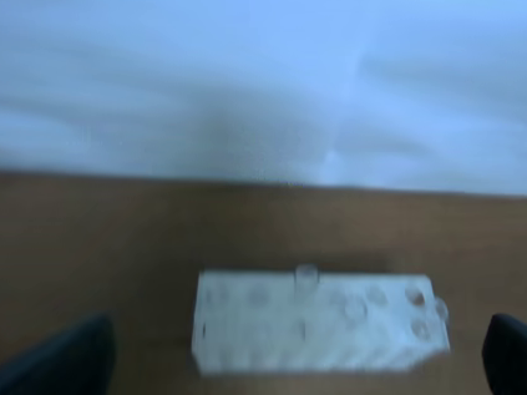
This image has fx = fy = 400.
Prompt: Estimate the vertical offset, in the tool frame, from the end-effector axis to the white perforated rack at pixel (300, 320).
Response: down: 14 centimetres

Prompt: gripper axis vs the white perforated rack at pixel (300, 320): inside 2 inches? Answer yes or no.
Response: no

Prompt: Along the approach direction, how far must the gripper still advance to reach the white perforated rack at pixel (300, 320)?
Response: roughly 15 centimetres

